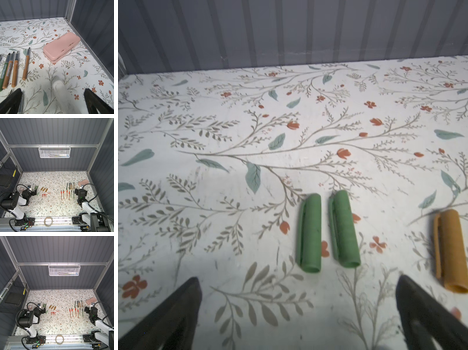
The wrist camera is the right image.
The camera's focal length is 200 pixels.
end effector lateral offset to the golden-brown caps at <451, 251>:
10.6cm to the right
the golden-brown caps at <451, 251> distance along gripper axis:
3.5cm
